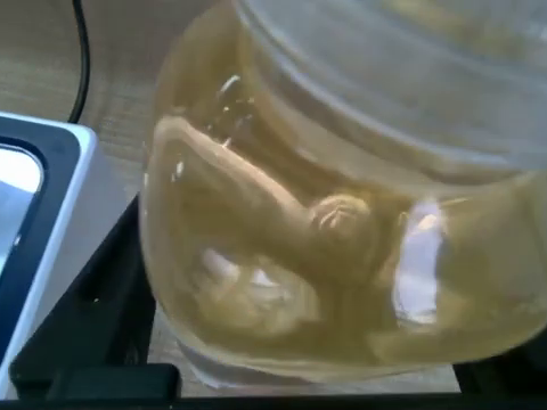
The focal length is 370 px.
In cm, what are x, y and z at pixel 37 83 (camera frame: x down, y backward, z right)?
(-7.5, -22.0, -14.7)

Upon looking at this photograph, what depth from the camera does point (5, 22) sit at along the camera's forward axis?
0.243 m

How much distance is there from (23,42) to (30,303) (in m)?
0.214

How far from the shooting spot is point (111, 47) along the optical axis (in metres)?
0.246

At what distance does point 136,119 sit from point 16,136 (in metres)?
0.097

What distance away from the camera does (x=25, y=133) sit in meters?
0.126

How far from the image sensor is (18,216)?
11.6 centimetres

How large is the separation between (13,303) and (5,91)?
17.1cm

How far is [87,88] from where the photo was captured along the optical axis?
224 mm

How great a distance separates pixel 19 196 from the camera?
11.9 cm

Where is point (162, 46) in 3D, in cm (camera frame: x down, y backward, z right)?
(-11.1, -25.5, -7.8)

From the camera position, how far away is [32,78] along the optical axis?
0.222m

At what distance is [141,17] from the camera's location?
26.7 centimetres

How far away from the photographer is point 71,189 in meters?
0.120

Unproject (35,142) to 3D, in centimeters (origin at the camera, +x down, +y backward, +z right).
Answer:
(-2.2, -12.5, -8.4)

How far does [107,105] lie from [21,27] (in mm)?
97

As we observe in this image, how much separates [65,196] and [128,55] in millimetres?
163
